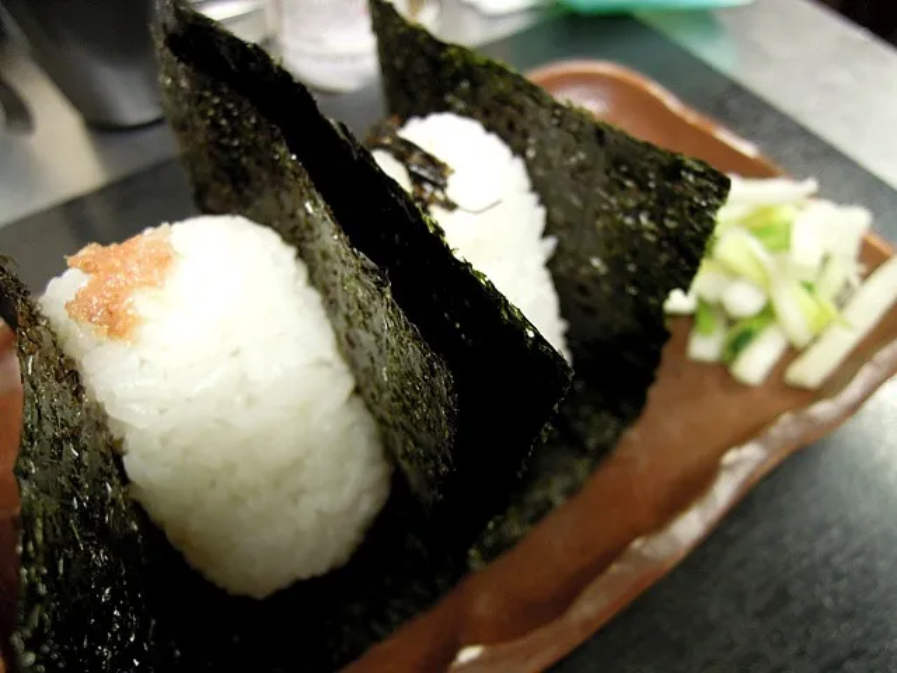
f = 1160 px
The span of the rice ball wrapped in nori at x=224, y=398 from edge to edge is 4.4 cm.
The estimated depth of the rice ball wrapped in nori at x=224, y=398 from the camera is 20.6 cm.
